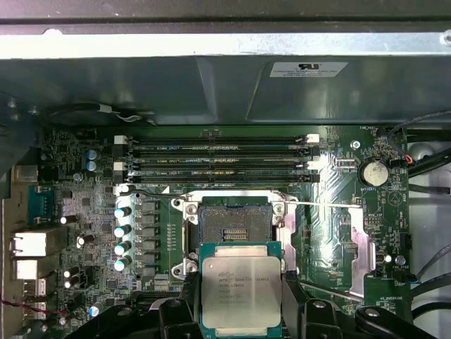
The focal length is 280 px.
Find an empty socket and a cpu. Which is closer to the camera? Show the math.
Empty socket: pixel (232, 227), depth ≈ 22.4 cm
Cpu: pixel (241, 289), depth ≈ 14.9 cm
Comparison: 14.9 < 22.4
Answer: cpu
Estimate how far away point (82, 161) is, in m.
0.229
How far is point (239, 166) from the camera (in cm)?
22.7
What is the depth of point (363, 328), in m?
0.102
